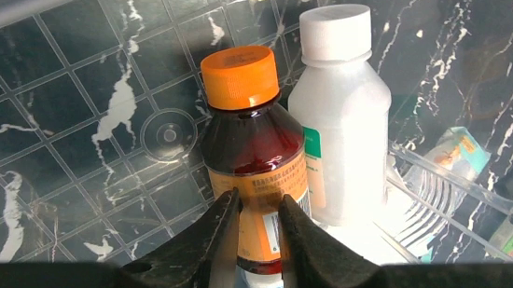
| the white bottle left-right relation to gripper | right |
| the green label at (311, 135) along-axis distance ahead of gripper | 1 in |
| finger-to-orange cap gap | 2 in |
